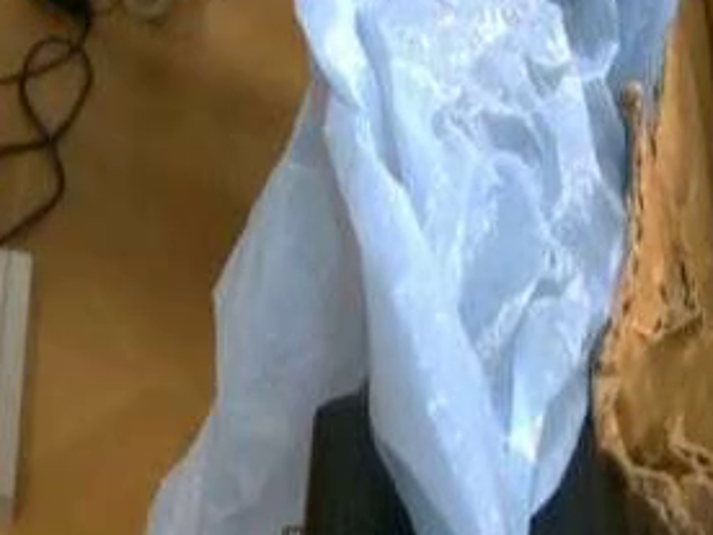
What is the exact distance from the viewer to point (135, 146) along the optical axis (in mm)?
1224

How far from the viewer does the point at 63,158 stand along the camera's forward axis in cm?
116.0

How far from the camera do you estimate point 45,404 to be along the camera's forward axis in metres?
0.967

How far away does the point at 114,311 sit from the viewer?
1.069m

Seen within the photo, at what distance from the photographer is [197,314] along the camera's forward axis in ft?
3.645

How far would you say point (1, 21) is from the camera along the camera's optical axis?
1.244 meters

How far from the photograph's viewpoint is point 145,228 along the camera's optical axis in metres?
1.157

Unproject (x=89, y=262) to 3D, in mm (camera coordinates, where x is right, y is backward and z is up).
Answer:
(-344, -1090, 3)

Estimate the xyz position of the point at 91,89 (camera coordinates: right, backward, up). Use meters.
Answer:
(-0.385, -1.249, 0.191)

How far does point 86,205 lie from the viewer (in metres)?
1.134

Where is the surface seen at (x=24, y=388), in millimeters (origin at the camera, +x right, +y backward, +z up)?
(-382, -964, -106)

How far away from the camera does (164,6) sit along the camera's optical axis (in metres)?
1.389
